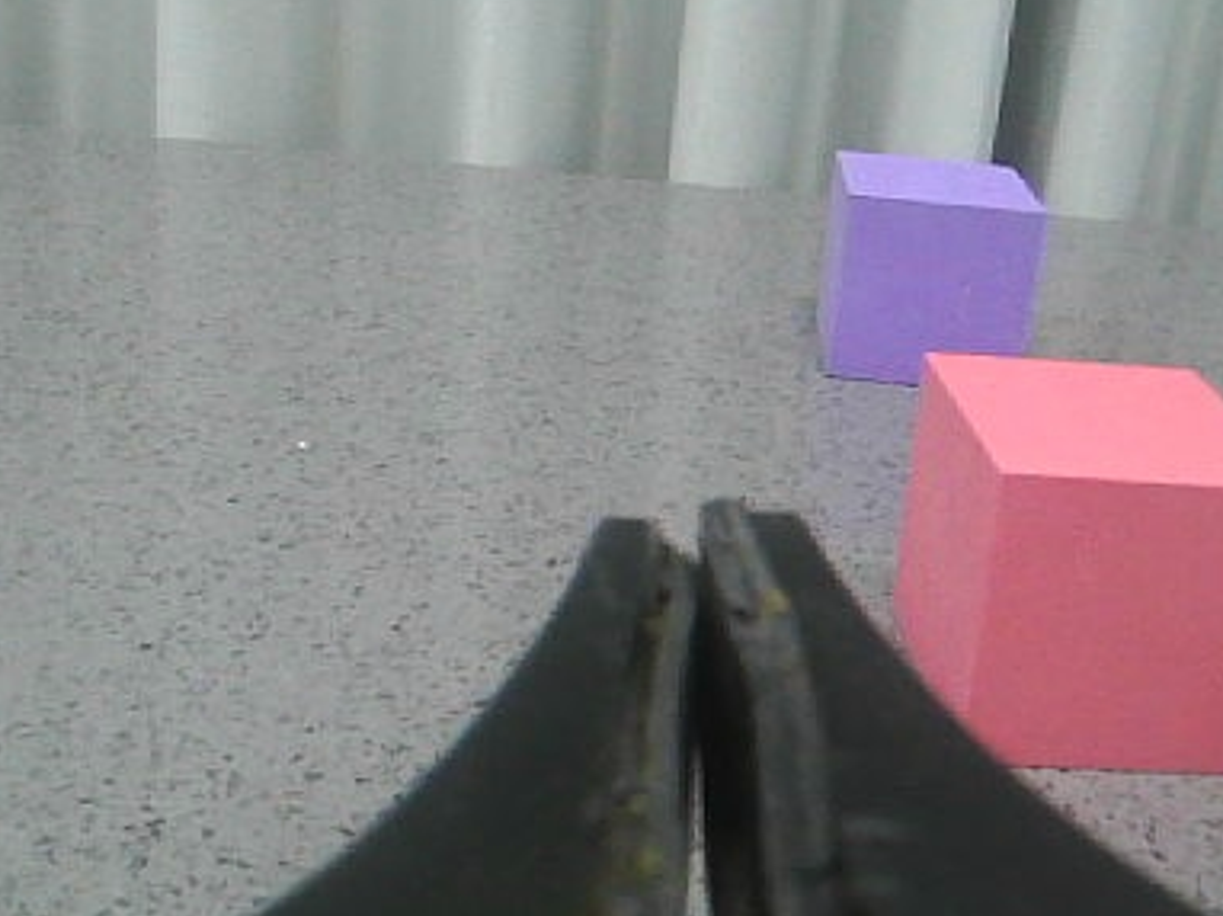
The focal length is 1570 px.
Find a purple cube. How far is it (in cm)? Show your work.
Position in the image: (933, 264)
Opposite edges: (827, 263), (1038, 280)
Size in the image = √((1038 − 827)² + (280 − 263)²) = 212 px
Real size ≈ 6.5 cm
Depth = focal length × real size ÷ size in the image = 1570 × 6.5 ÷ 212 = 48.1 cm
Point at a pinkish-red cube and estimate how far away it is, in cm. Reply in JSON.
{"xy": [1096, 562], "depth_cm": 28.7}
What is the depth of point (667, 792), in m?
0.087
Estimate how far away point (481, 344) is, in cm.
48.8
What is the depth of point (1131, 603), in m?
0.290
